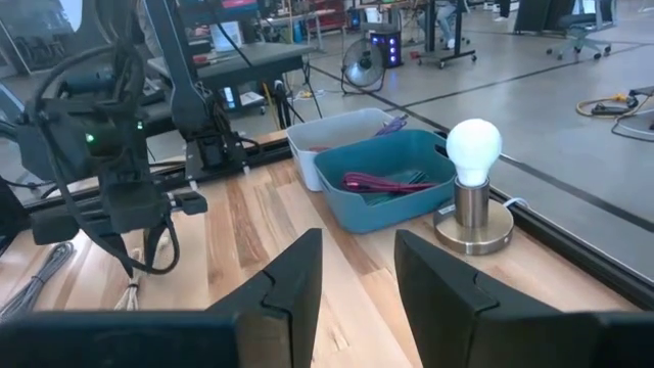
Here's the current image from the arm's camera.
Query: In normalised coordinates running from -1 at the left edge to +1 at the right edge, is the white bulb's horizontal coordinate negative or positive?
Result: Positive
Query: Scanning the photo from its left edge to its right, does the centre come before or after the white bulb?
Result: Before
